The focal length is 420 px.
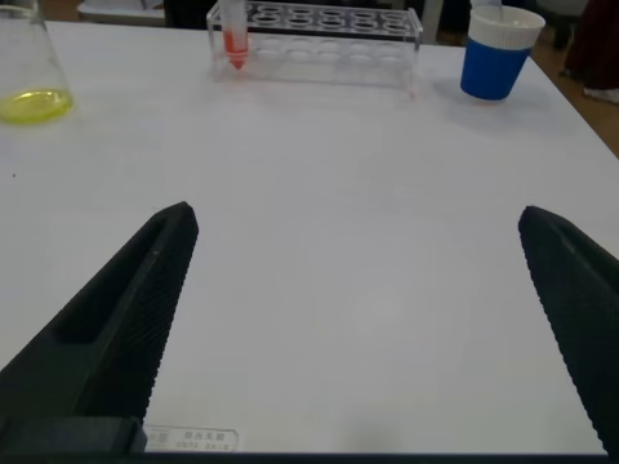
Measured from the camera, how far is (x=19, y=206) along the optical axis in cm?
33.8

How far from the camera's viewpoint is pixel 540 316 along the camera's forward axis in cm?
27.1

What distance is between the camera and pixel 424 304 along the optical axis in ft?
0.910

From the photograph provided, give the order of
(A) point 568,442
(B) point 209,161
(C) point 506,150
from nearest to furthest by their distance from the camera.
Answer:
(A) point 568,442 < (B) point 209,161 < (C) point 506,150

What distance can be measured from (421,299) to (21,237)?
292mm

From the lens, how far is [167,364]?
243 mm

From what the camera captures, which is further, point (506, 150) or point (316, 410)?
point (506, 150)

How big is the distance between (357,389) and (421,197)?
0.614 feet

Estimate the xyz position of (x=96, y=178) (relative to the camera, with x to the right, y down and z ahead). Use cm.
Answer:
(-18.4, -4.6, 36.8)

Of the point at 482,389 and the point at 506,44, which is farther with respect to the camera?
the point at 506,44

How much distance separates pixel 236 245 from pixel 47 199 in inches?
6.53

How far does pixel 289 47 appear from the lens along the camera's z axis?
0.540 metres

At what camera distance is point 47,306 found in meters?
0.270

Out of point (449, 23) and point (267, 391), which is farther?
point (449, 23)

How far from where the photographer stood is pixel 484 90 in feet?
1.576

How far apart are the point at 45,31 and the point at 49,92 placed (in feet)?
0.179

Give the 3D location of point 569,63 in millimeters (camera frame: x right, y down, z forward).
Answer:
(1465, -948, 2287)

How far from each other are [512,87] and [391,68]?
0.148 m

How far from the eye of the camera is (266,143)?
0.415 metres

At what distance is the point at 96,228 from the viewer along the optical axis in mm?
322

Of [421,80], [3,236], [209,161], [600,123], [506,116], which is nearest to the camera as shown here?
[3,236]

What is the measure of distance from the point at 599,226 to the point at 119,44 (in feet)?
2.020

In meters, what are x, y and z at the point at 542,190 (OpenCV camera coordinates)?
(0.213, -0.038, 0.372)
